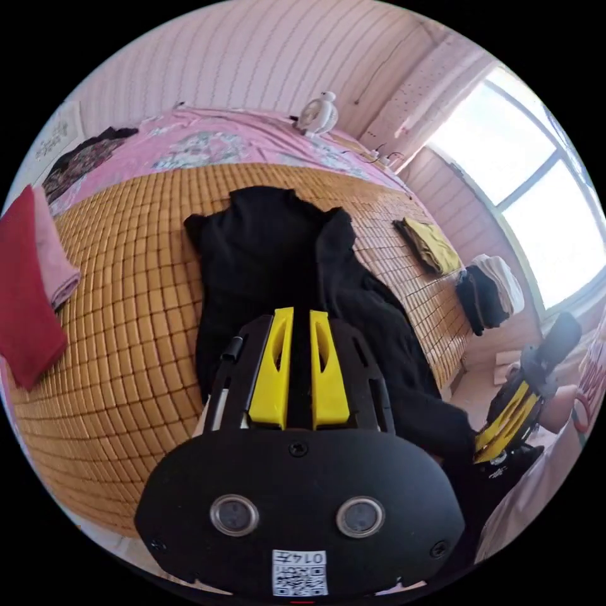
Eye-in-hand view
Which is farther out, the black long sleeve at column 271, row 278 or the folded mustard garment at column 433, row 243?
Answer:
folded mustard garment
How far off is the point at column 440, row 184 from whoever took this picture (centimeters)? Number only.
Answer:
107.5
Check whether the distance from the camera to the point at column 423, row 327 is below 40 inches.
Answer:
yes
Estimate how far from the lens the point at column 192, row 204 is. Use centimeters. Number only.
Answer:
30.6
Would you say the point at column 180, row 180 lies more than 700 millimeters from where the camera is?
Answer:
no
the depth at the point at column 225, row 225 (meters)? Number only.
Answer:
0.300
